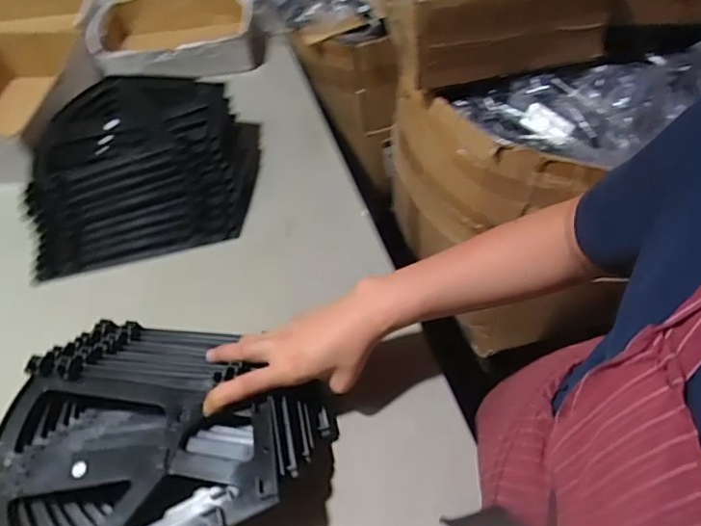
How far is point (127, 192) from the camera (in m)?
0.693
